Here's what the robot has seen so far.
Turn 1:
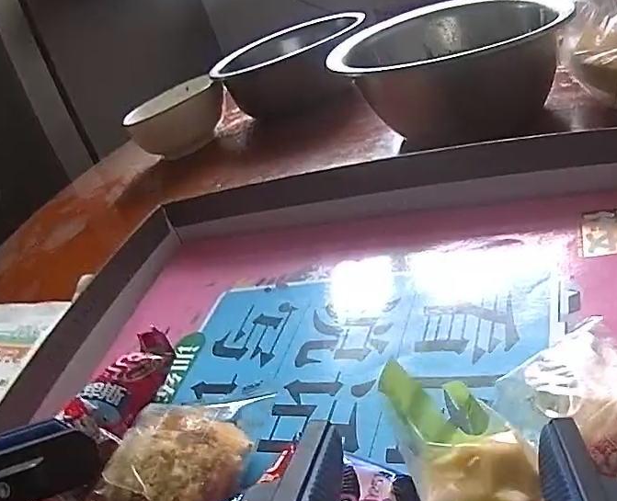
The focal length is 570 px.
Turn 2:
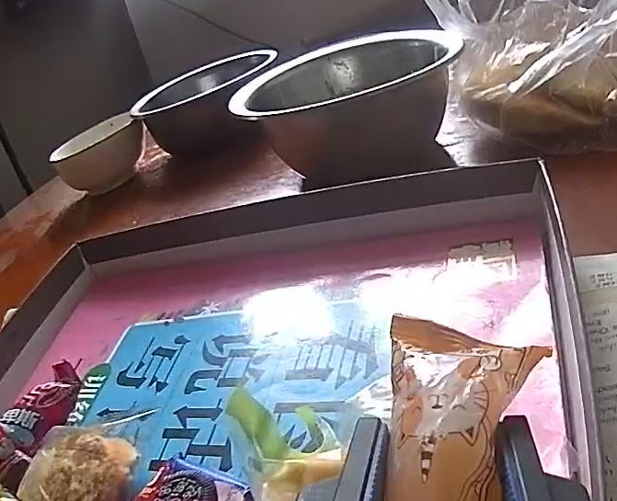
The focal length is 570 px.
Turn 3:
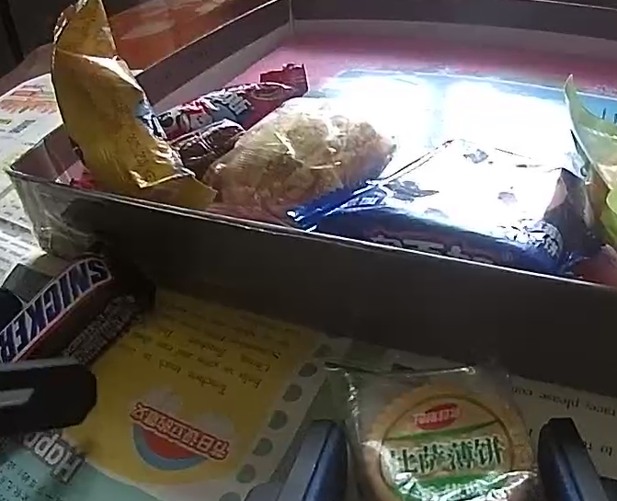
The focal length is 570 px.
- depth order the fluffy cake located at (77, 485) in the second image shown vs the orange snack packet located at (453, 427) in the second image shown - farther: The fluffy cake.
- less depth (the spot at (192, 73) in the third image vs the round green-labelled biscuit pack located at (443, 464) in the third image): The round green-labelled biscuit pack located at (443, 464) in the third image.
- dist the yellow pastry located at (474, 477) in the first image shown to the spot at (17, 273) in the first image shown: 52.3 centimetres.
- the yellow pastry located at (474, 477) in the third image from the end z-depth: 11.5 centimetres.
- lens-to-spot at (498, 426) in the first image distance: 13.0 centimetres.
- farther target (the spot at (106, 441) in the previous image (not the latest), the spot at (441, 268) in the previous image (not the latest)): The spot at (441, 268) in the previous image (not the latest).
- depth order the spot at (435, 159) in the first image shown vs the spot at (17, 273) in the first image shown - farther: The spot at (17, 273) in the first image shown.
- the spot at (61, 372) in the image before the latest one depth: 26.8 centimetres.
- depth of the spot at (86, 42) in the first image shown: 102.1 centimetres.
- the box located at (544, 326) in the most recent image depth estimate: 11.8 centimetres.
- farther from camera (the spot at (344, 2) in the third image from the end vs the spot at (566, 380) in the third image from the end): The spot at (344, 2) in the third image from the end.
